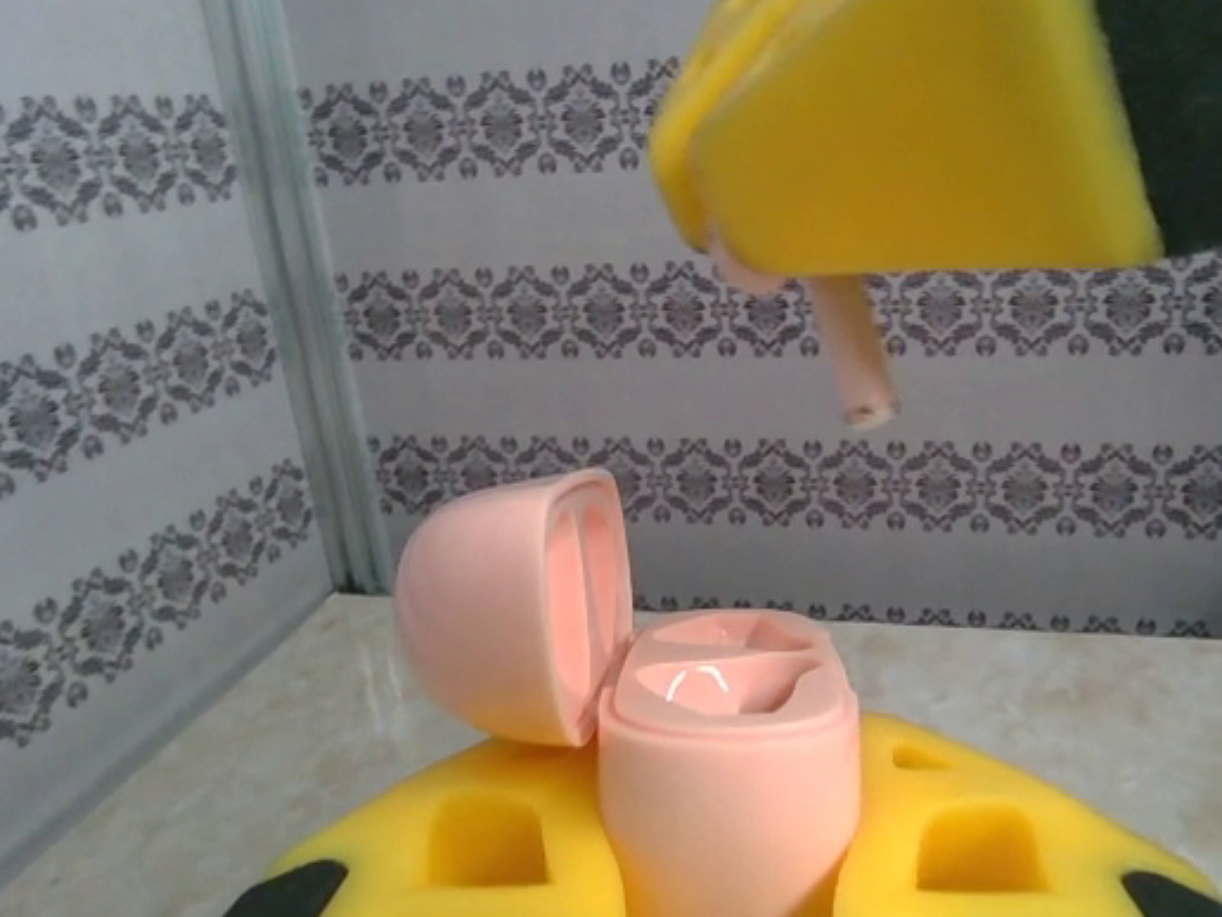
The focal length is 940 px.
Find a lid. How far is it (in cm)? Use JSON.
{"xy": [515, 610], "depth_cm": 6.7}
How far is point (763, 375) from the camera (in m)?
0.669
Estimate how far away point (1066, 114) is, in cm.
7.4
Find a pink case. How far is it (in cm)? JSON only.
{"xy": [721, 764], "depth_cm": 6.2}
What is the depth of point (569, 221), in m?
0.659
